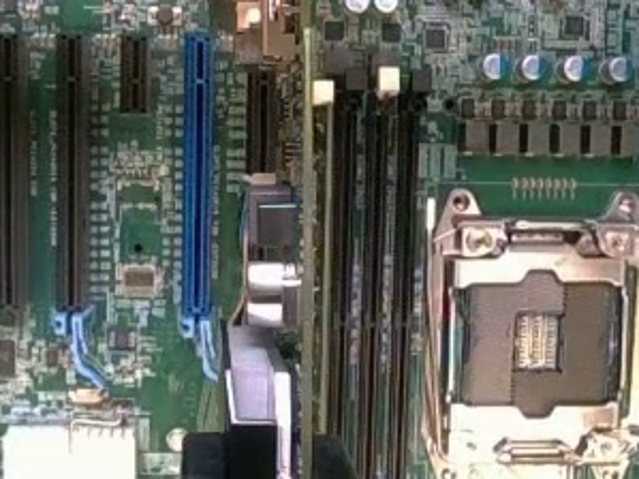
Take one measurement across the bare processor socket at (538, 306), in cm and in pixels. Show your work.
Physical size ≈ 8.1 cm
Endpoints: (535, 461), (541, 221)
Apparent size = √((541 - 535)² + (461 - 221)²) = 240 px
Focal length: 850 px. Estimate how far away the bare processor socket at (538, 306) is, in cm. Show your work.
Depth = focal length · physical size / apparent size = 850 · 8.1 / 240 = 28.7 cm
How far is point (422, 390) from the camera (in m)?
0.286
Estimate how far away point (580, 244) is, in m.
0.280
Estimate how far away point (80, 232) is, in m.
0.276
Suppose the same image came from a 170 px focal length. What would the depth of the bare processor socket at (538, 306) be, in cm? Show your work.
Depth = focal length · physical size / apparent size = 170 · 8.1 / 240 = 5.7 cm
